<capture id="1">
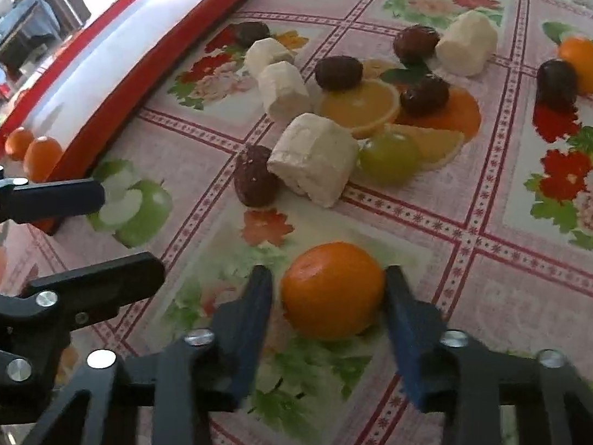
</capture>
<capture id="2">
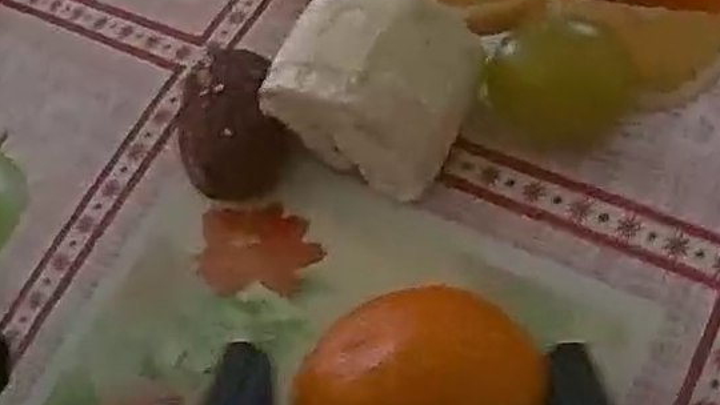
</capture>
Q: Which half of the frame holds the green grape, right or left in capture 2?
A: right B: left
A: A
